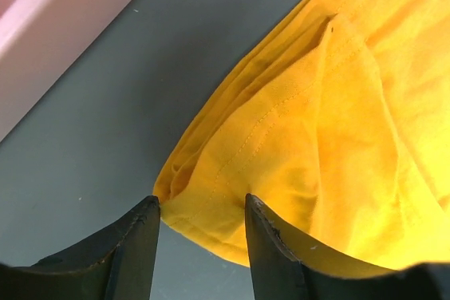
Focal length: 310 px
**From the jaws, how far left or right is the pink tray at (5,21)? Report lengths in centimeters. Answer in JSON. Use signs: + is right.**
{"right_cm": -4.1}

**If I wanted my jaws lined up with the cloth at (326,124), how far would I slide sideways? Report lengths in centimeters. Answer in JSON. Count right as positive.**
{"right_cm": 6.1}

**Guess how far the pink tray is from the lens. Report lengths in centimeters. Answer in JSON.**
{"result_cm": 6.4}

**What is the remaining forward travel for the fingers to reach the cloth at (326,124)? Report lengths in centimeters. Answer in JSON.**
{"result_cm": 3.1}

